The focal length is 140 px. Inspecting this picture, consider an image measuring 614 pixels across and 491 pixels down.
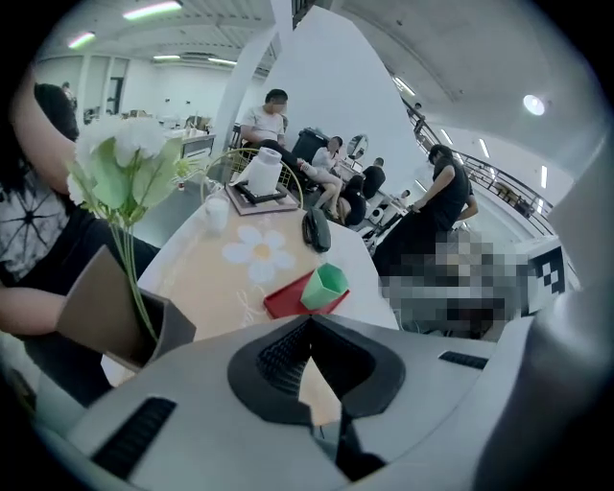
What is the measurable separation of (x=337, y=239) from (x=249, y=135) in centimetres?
145.3

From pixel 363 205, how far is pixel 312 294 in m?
2.160

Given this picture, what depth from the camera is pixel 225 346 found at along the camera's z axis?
60mm

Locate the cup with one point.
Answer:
(326, 287)

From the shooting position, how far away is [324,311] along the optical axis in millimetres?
297

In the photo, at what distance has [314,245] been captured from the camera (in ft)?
1.430

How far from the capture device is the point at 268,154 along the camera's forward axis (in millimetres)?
367

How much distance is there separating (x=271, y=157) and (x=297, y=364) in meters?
0.452

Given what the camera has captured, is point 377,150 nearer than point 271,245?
No

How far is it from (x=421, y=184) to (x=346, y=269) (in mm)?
4932

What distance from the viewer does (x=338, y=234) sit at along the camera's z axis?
1.894 feet

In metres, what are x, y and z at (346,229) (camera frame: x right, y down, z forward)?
(0.176, -0.067, 0.646)

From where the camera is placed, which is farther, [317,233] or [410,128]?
[410,128]

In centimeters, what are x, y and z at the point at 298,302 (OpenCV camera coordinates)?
(-1.9, 12.1, 28.8)

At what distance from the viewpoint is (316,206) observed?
2.113 meters

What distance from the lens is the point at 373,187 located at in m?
2.524

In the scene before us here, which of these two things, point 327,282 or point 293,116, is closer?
point 327,282

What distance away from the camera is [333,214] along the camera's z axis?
209.5 centimetres
